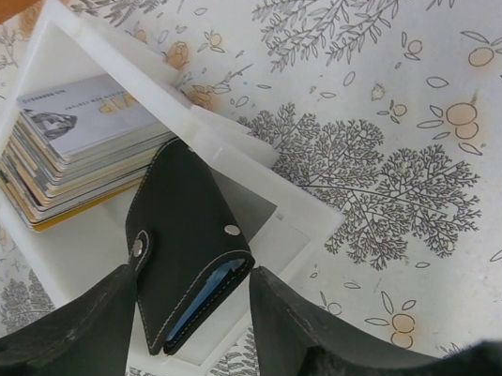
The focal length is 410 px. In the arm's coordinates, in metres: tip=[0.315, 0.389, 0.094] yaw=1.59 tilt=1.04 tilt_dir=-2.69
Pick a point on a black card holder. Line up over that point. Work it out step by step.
Black card holder: at (191, 259)
Where the gripper would land: (232, 271)
Error right in the picture ≈ -0.020 m
Error up in the picture ≈ 0.004 m
Picture right, in the arm's axes = (cos(yaw), sin(yaw)) = (cos(1.59), sin(1.59)) = (-0.019, 1.000)
Picture up, in the arm's axes = (-sin(yaw), cos(yaw)) = (-1.000, -0.019)
Move = error right · picture right + error up · picture up = -0.020 · (-0.019, 1.000) + 0.004 · (-1.000, -0.019) = (-0.004, -0.020) m
New position = tip + move = (0.315, 0.389) + (-0.004, -0.020) = (0.311, 0.369) m
Distance to move = √((-0.004)² + (-0.020)²) = 0.02040 m
Lined up already (within 0.02 m)? 0.02040 ≥ 0.02, so no
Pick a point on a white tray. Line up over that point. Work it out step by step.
White tray: at (95, 254)
Where the gripper would land: (232, 271)
Error right in the picture ≈ -0.102 m
Error up in the picture ≈ 0.005 m
Picture right, in the arm's axes = (cos(yaw), sin(yaw)) = (cos(1.59), sin(1.59)) = (-0.019, 1.000)
Picture up, in the arm's axes = (-sin(yaw), cos(yaw)) = (-1.000, -0.019)
Move = error right · picture right + error up · picture up = -0.102 · (-0.019, 1.000) + 0.005 · (-1.000, -0.019) = (-0.003, -0.102) m
New position = tip + move = (0.315, 0.389) + (-0.003, -0.102) = (0.312, 0.287) m
Distance to move = √((-0.003)² + (-0.102)²) = 0.102 m
Lined up already (within 0.02 m)? 0.102 ≥ 0.02, so no
